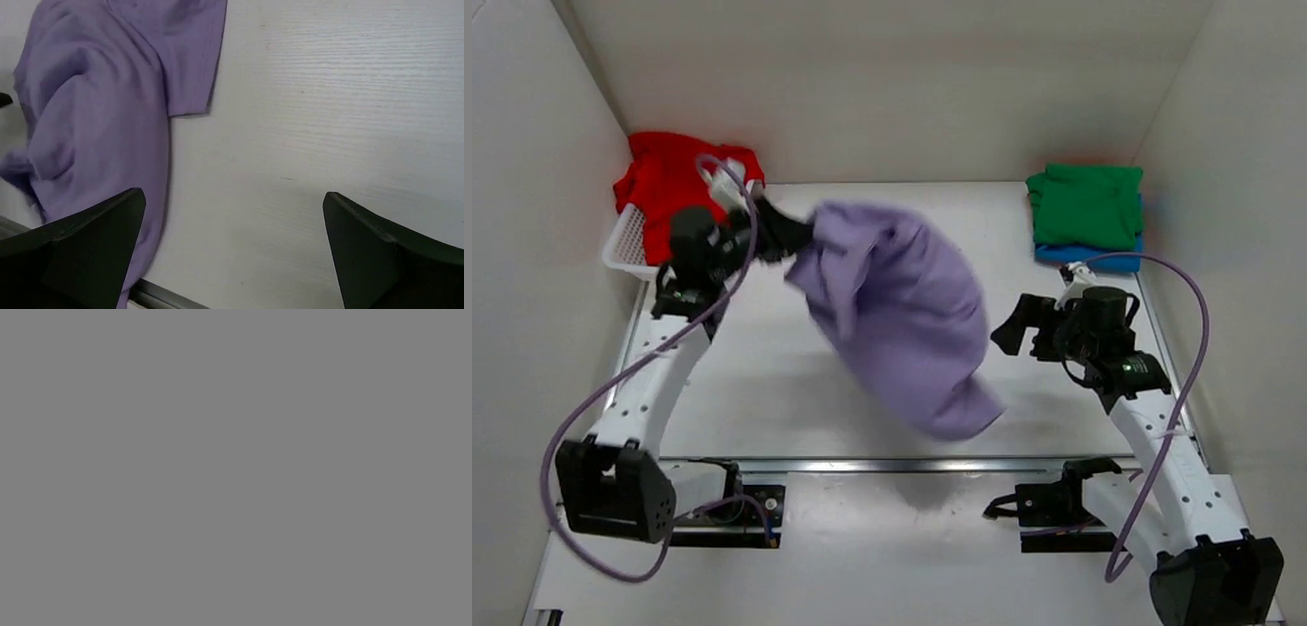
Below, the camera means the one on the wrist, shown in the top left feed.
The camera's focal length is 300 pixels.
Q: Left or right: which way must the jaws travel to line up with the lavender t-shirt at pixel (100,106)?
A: Left
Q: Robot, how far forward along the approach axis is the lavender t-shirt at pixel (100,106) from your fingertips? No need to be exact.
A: ~18 centimeters
